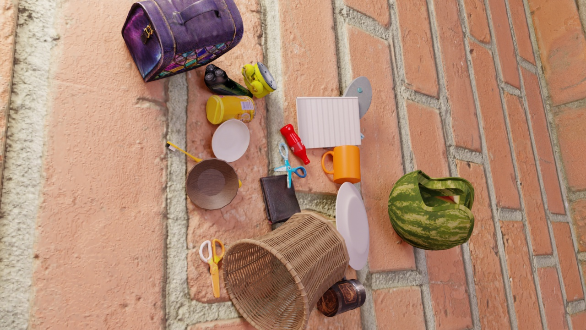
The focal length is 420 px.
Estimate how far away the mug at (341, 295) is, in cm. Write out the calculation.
Edges: (320, 311), (363, 285)
Actual size parallel to the image plane ≈ 13.2 cm
Size in the image = √((363 - 320)² + (311 - 285)²) = 50 px
Depth = focal length · actual size / size in the image = 420 · 13.2 / 50 = 110.9 cm
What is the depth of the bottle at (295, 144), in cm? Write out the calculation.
Edges: (284, 125), (307, 164)
Actual size parallel to the image plane ≈ 12.0 cm
Size in the image = √((307 - 284)² + (164 - 125)²) = 45 px
Depth = focal length · actual size / size in the image = 420 · 12.0 / 45 = 112.0 cm
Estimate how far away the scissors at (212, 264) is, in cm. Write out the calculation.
Edges: (221, 240), (214, 296)
Actual size parallel to the image plane ≈ 12.2 cm
Size in the image = √((221 - 214)² + (296 - 240)²) = 56 px
Depth = focal length · actual size / size in the image = 420 · 12.2 / 56 = 91.5 cm
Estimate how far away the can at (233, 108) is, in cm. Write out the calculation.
Edges: (205, 109), (255, 109)
Actual size parallel to the image plane ≈ 11.8 cm
Size in the image = 255 - 205 = 50 px
Depth = focal length · actual size / size in the image = 420 · 11.8 / 50 = 99.1 cm
